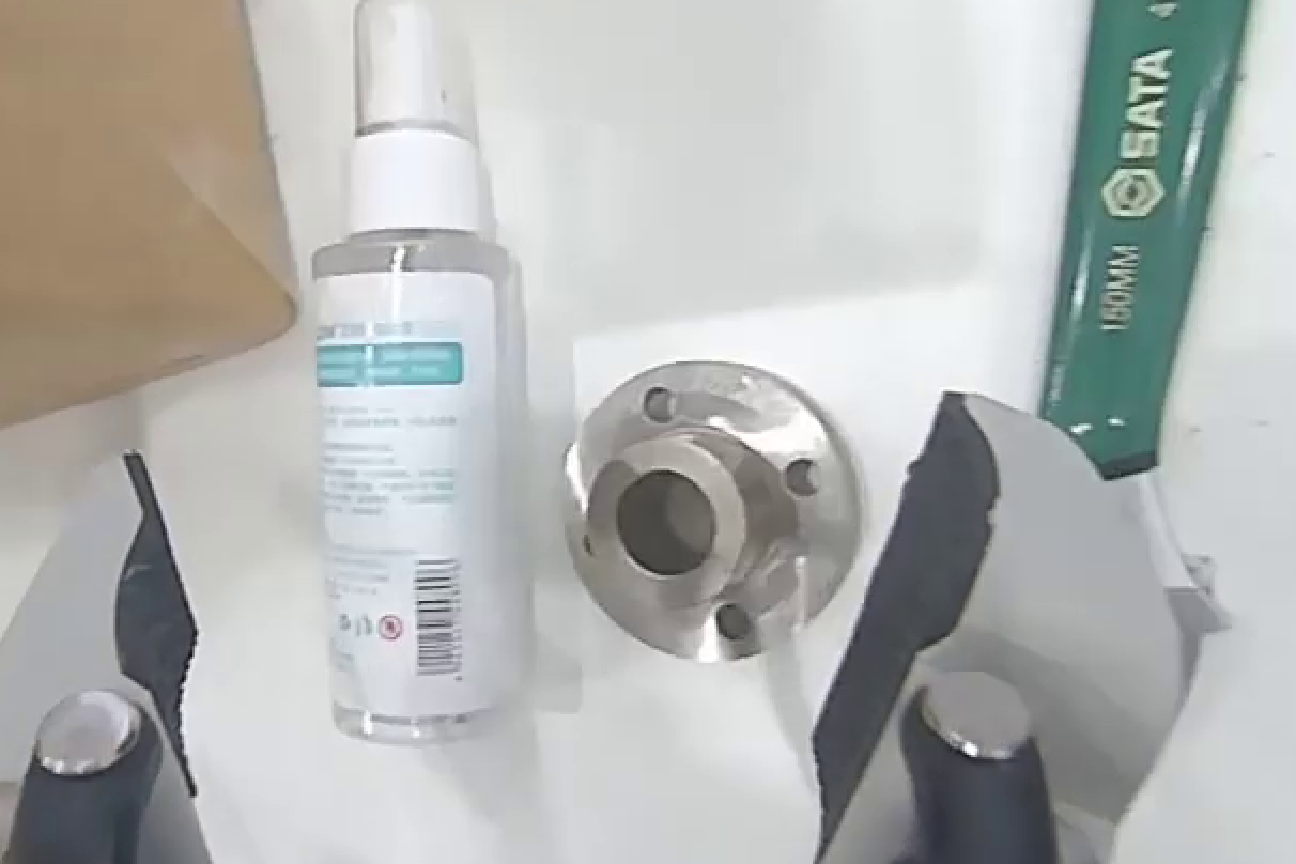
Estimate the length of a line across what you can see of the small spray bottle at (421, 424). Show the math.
Real size ≈ 14.6 cm
Endpoints: (409, 0), (431, 735)
Size in the image = sqrt((431 - 409)^2 + (735 - 0)^2) = 735 px
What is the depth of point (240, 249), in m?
0.228
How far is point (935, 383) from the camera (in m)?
0.171
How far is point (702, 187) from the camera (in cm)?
19.0
